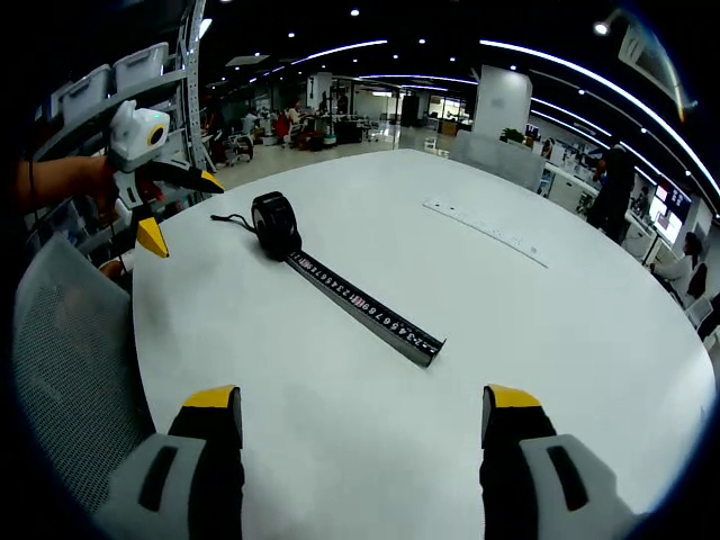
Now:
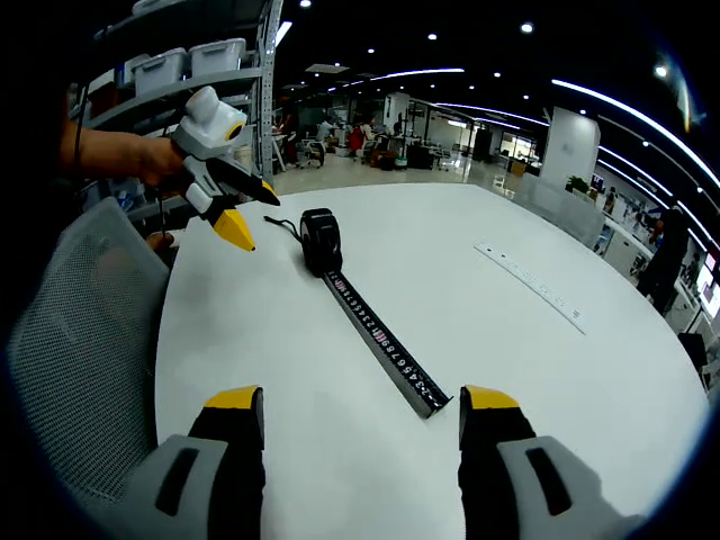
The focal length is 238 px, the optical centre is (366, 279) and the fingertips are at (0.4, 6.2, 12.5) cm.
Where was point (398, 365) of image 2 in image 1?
[385, 323]
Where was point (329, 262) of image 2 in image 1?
[288, 244]
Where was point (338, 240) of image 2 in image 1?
[293, 220]
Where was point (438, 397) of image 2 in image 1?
[432, 344]
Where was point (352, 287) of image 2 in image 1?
[318, 262]
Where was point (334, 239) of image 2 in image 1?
[290, 219]
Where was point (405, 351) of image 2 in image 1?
[387, 309]
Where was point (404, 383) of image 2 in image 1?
[395, 338]
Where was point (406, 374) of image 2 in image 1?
[395, 330]
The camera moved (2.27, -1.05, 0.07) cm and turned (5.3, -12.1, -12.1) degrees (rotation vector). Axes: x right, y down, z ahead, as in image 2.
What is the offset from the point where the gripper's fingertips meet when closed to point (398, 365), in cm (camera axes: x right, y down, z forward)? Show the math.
In image 1: (385, 323)
Lens distortion: too large to triangulate
Depth by eye ~ 22.6 cm
Right of the camera ~ 3.2 cm
Down from the camera ~ 8.6 cm
Offset = (right, down, depth) - fingertips = (3.2, 8.6, 22.6) - (0.4, 6.2, 12.5) = (2.8, 2.4, 10.1) cm
Between the fingers? no
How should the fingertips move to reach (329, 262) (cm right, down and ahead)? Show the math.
In image 1: (288, 244)
Lens distortion: too large to triangulate
Depth by eye ~ 33.4 cm
Right of the camera = (x - centre x) * depth / focal length = (329 - 366) * 33.4 / 238 = -5.2 cm
Down from the camera = (y - centre y) * depth / focal length = (262 - 279) * 33.4 / 238 = -2.4 cm
Offset = (right, down, depth) - fingertips = (-5.2, -2.4, 33.4) - (0.4, 6.2, 12.5) = (-5.6, -8.6, 20.9) cm
Between the fingers? no
